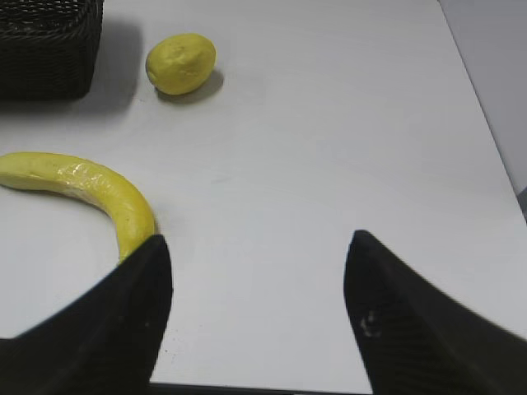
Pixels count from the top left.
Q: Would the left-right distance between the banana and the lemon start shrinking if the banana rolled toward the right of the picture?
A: Yes
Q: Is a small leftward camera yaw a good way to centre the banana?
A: Yes
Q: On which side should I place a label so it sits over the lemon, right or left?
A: Left
